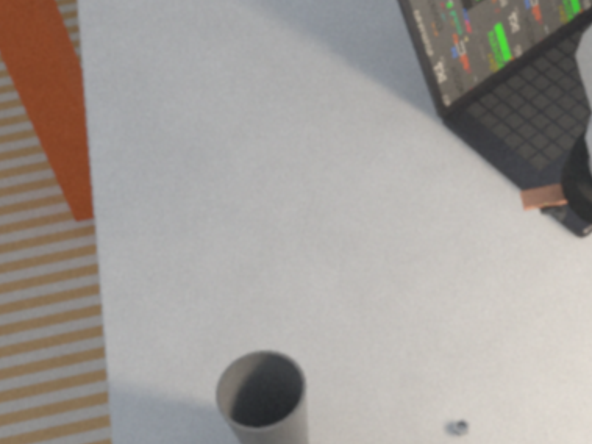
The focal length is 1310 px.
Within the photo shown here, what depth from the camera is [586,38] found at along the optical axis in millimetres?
816

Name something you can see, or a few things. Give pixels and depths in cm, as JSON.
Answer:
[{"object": "laptop", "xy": [524, 3], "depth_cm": 136.4}, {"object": "cup", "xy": [266, 402], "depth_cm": 116.2}]

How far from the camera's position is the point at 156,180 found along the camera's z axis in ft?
4.514

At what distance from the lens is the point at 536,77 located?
137.5cm

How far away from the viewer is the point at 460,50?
4.399ft

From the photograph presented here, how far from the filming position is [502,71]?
1381 mm
